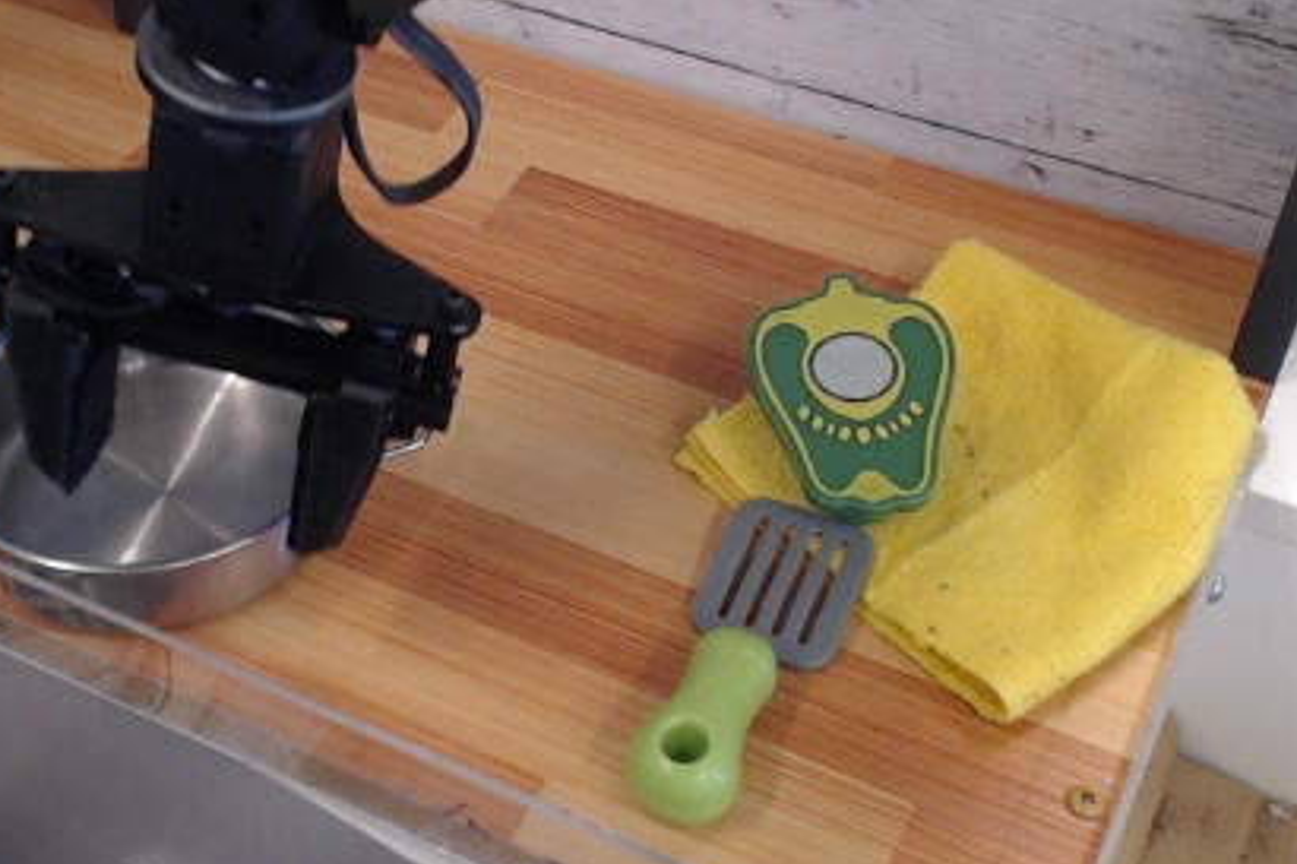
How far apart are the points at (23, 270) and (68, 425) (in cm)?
3.5
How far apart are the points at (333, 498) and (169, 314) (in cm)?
5.0
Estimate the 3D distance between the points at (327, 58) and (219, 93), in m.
0.021
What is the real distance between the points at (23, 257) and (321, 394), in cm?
6.8
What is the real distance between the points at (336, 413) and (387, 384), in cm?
1.2
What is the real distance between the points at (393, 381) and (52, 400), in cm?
7.2
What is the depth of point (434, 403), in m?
0.385
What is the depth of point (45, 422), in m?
0.398
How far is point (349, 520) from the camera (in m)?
0.401
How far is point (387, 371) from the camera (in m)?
0.379
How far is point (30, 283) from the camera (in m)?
0.381
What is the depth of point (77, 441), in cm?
40.6
